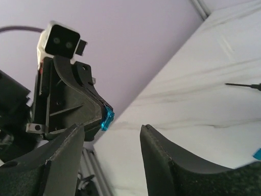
whats the distance to the blue fuse at pixel x=108, y=119 from the gripper fingers
(Unit: cm) Reply in plain English.

It measures 1.9 centimeters.

